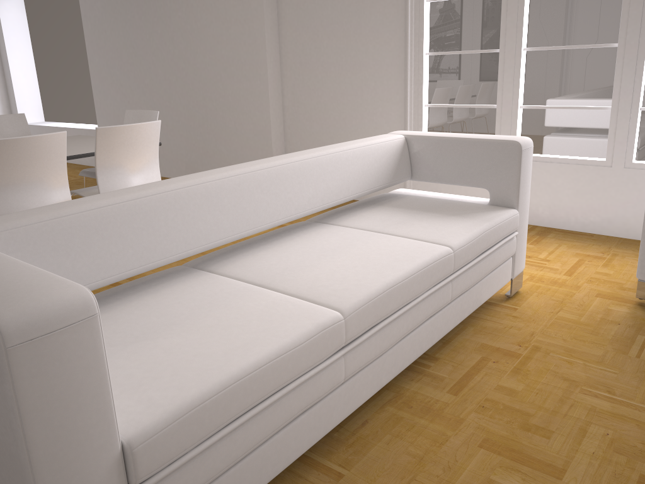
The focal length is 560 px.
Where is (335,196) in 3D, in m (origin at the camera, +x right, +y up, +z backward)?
(0.06, 0.16, -2.62)

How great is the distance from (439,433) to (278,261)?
2.77ft

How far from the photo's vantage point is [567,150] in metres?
4.06

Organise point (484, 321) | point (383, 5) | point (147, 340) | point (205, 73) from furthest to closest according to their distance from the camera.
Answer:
point (205, 73), point (383, 5), point (484, 321), point (147, 340)

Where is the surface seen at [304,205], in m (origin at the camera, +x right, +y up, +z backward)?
(-0.08, 0.11, -2.45)

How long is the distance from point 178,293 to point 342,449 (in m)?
0.76

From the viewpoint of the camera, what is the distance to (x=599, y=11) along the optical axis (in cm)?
372

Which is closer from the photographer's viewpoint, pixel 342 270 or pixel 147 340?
pixel 147 340

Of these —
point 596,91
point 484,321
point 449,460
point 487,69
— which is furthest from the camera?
point 487,69

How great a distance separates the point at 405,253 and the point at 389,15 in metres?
3.10

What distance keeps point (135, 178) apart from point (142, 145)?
0.22 metres

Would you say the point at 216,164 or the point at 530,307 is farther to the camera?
the point at 216,164

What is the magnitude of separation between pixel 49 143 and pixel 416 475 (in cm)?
267

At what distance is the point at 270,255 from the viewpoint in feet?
7.22

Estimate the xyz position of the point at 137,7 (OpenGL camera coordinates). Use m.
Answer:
(-2.11, 2.54, -6.37)

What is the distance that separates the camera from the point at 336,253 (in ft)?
7.22

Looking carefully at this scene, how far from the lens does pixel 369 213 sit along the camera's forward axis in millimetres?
2778

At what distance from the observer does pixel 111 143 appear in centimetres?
352

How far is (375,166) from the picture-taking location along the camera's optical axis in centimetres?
287

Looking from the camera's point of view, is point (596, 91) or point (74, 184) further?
point (74, 184)

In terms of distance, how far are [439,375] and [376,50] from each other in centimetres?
328

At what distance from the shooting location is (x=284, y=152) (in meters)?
5.74

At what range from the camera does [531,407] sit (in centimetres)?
206
